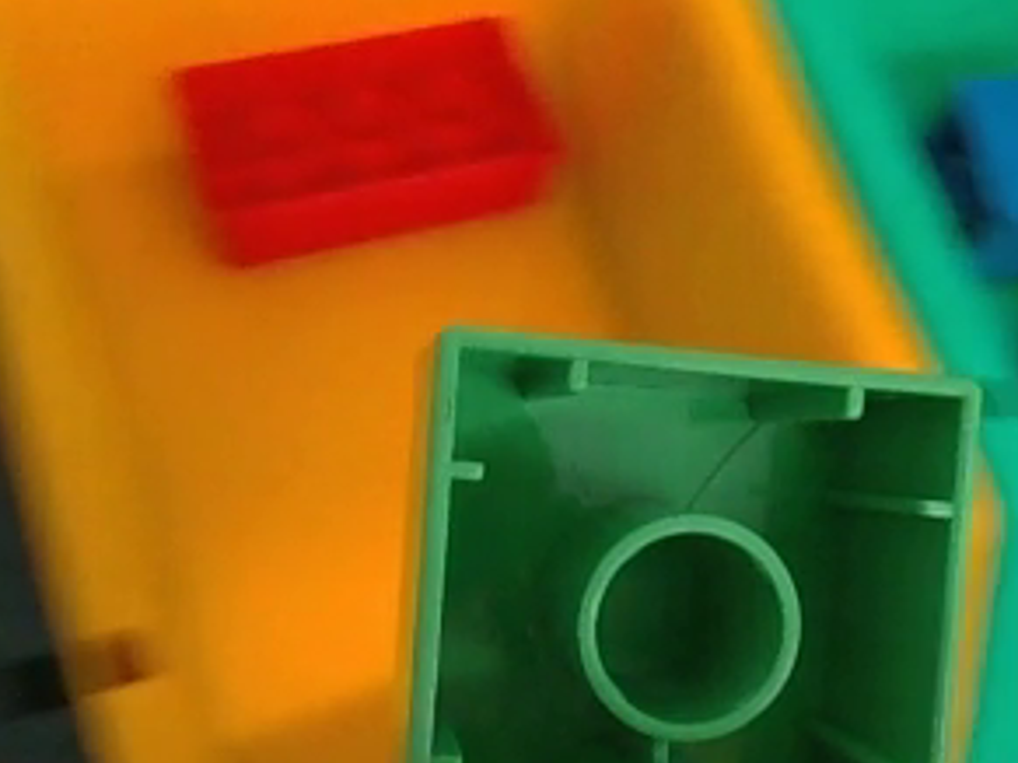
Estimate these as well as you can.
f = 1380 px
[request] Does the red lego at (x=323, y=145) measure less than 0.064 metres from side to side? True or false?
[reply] True.
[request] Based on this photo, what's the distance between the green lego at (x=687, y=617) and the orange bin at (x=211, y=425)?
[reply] 0.182 metres.
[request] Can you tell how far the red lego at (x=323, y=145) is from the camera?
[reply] 0.246 metres.
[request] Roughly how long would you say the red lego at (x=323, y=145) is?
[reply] 0.064 metres.
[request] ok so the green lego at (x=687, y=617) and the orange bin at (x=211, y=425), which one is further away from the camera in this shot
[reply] The orange bin.
